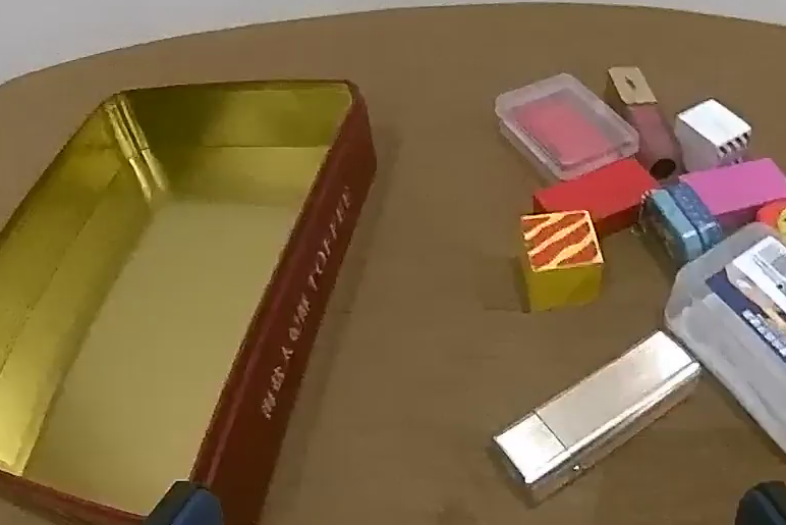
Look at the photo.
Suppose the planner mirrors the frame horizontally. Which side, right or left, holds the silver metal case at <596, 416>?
Left
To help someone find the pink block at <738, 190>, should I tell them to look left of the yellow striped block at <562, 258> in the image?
No
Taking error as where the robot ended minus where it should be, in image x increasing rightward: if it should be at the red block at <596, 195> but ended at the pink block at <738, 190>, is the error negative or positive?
Positive
